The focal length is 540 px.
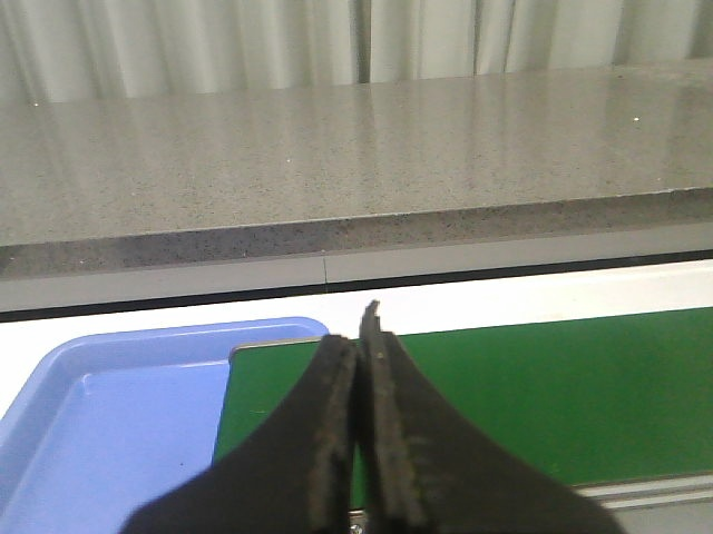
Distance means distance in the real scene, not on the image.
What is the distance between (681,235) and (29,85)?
1223 millimetres

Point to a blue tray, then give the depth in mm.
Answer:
(100, 413), 471 mm

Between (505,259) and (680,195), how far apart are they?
19.4 cm

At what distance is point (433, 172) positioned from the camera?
67.7 cm

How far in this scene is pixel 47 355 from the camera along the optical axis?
0.496 meters

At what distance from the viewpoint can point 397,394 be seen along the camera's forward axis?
0.288 feet

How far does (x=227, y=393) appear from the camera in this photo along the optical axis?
39.6cm

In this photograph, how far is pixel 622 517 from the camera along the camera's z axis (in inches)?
13.34

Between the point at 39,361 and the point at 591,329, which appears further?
the point at 39,361

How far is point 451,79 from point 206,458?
3.052ft

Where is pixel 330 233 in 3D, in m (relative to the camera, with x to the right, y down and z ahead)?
(-0.029, -0.010, 0.586)

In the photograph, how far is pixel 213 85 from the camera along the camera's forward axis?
44.74 inches

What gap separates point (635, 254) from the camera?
0.635 meters

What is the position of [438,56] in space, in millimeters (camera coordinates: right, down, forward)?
(167, -386, 1135)

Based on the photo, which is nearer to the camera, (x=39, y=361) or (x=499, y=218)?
(x=39, y=361)

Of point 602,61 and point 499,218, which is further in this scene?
point 602,61

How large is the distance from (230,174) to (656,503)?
0.573 m

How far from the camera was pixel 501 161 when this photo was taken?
2.279 feet
